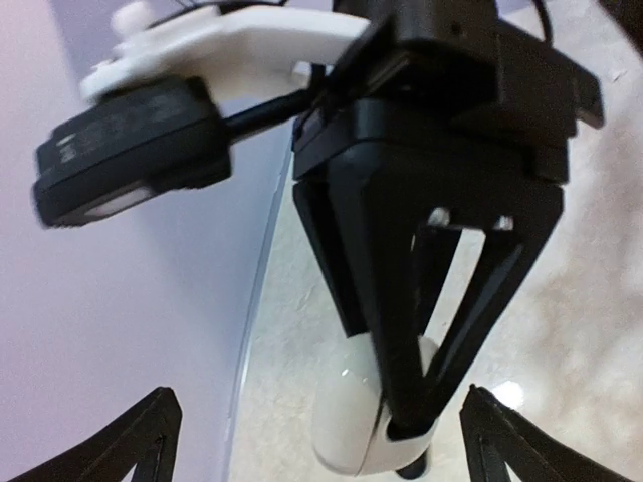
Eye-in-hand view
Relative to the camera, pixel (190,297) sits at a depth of 55.7 cm.
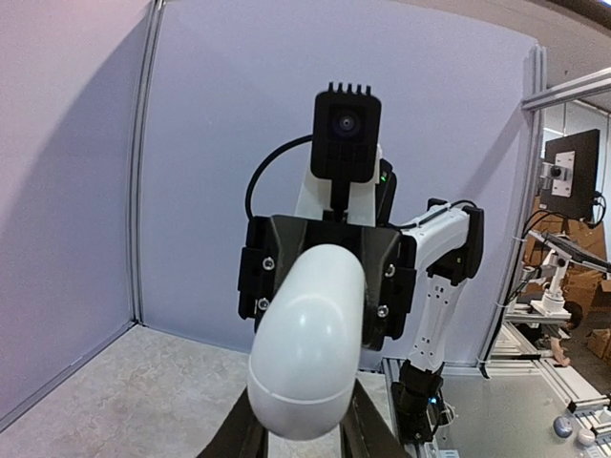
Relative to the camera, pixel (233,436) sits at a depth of 6.2 cm.
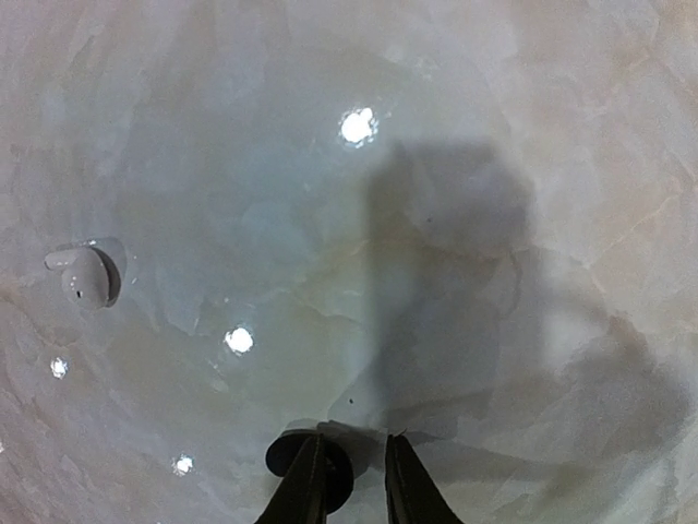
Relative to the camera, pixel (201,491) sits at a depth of 11.4 cm.
